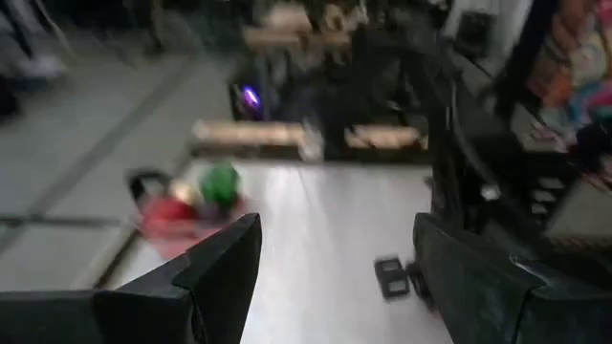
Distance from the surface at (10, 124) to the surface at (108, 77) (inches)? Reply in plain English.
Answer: From the surface at (108, 77) to the surface at (10, 124) it is 48.6 inches.
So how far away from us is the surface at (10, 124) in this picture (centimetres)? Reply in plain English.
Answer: The surface at (10, 124) lies at roughly 278.3 centimetres from the camera.
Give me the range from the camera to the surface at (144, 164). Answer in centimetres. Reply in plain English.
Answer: Measured from the camera, the surface at (144, 164) is 229.0 centimetres away.
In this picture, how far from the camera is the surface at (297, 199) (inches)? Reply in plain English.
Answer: The z-distance from the camera to the surface at (297, 199) is 26.3 inches.
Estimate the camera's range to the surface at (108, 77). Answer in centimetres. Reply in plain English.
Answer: The camera sees the surface at (108, 77) at a depth of 374.5 centimetres.
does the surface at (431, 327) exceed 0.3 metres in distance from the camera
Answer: Yes
